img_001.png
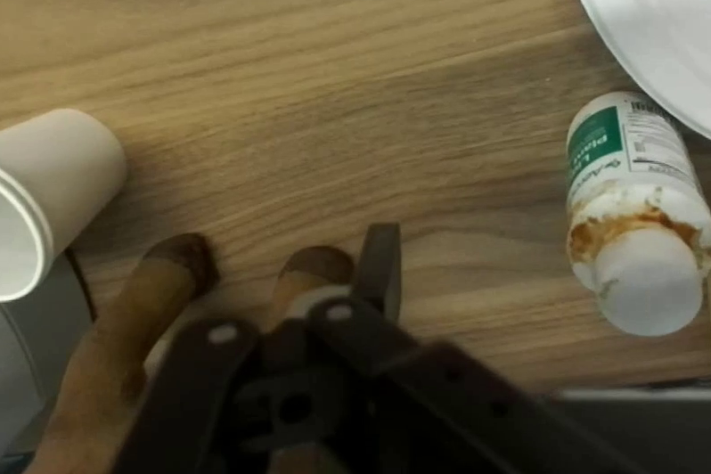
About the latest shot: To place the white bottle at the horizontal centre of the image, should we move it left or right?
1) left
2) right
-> 1) left
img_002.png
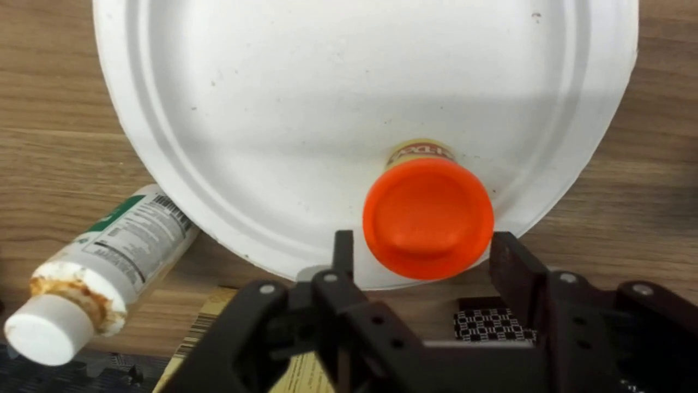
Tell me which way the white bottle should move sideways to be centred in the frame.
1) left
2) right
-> 2) right
